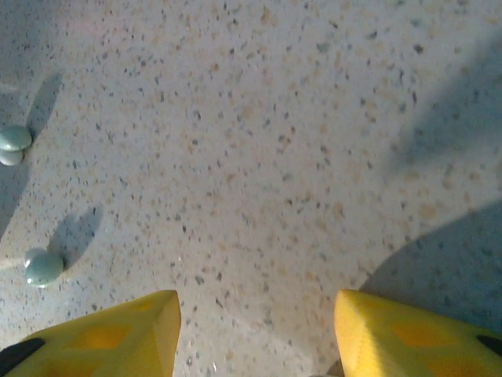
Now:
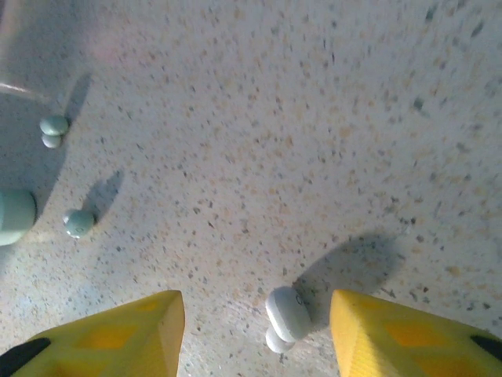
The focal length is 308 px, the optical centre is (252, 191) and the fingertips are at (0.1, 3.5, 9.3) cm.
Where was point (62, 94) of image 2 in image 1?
[24, 97]
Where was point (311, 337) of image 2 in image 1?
out of view
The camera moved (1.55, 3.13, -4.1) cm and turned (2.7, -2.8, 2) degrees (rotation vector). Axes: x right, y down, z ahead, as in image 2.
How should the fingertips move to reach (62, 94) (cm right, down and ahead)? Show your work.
Match in image 1: (24, 97)
Lens distortion: small
With the camera's turn undone = (24, 97) rotated by (-2.7, 2.8, -2) degrees = (46, 123)
Parallax in y = 123 − 94 = 29 px
Pixels from centre = 123 − 191 = -68 px
Depth = (focal length × move down − pixels from centre × move ahead) ÷ parallax = (308 × 3.13 − (-68) × (-4.1)) ÷ 29 = (964.04 − 278.8) ÷ 29 = 685.24 ÷ 29 = 23.6 cm
Right of the camera ≈ -14.7 cm
Down from the camera ≈ -7.5 cm
From the fingertips = (right, down, depth) − fingertips = (-14.7, -7.5, 23.6) − (0.1, 3.5, 9.3) = (-14.8, -11.0, 14.3) cm
Between the fingers? no
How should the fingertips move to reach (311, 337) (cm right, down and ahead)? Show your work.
Match in image 1: out of view, so can't triangulate
Depth ≈ 12.6 cm
Right of the camera = (x − centre x) × depth ÷ focal length = (311 − 252) × 12.6 ÷ 308 = 2.4 cm
Down from the camera = (y − centre y) × depth ÷ focal length = (337 − 191) × 12.6 ÷ 308 = 6.0 cm
From the fingertips = (right, down, depth) − fingertips = (2.4, 6.0, 12.6) − (0.1, 3.5, 9.3) = (2.3, 2.5, 3.3) cm
Between the fingers? no
